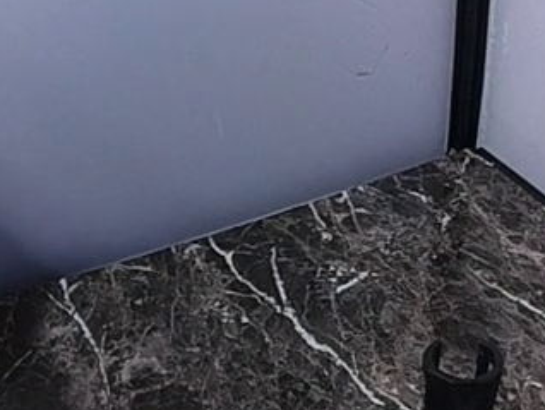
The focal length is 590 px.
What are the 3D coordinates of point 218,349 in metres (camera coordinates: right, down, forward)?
(-0.046, 0.126, 0.501)

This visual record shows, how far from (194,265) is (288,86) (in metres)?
0.217

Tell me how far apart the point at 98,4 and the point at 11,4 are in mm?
82

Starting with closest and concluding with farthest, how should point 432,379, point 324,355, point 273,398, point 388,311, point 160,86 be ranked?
1. point 432,379
2. point 273,398
3. point 324,355
4. point 388,311
5. point 160,86

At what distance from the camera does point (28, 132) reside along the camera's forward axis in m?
0.540

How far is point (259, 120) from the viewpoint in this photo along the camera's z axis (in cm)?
64.1

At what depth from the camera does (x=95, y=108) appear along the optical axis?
556 millimetres

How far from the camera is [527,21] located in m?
0.593

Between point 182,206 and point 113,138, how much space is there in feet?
0.399

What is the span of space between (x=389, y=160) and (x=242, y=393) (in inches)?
15.77

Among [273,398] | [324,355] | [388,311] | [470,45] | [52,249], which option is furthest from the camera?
[470,45]

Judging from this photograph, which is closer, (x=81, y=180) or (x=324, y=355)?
(x=324, y=355)

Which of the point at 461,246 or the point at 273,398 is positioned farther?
the point at 461,246

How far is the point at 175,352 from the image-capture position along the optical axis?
50.0 centimetres

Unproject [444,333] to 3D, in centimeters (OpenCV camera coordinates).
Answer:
(15.0, 11.4, 49.2)

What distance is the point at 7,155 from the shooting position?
1.784 ft

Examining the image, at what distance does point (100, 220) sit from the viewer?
0.628m

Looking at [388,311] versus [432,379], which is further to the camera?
[388,311]

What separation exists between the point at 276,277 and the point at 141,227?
18.1cm

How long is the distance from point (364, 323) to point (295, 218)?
0.164 meters

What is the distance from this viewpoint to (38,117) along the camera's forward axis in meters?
0.536

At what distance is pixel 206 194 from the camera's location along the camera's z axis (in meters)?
0.664

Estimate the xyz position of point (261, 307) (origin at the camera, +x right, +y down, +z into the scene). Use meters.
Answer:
(-0.010, 0.095, 0.537)
